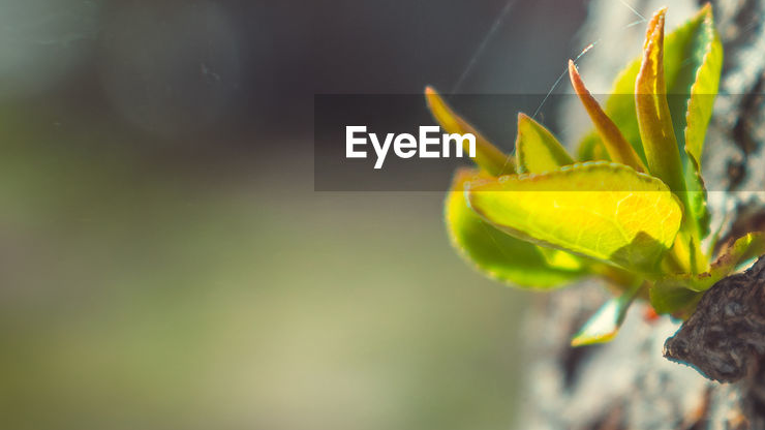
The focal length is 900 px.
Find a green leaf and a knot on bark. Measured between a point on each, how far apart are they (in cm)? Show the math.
Green leaf: pixel (586, 211), depth ≈ 10.1 cm
Knot on bark: pixel (759, 314), depth ≈ 10.9 cm
Offset in the image plane ≈ 2.5 cm
Depth offset = 10.9 - 10.1 = 0.8 cm
Straight-line distance = sqrt(offset in the image plane^2 + depth offset^2) = sqrt(2.5^2 + 0.8^2) = 2.6 cm
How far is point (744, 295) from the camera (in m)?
0.108
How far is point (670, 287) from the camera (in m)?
0.116
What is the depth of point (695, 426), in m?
0.139
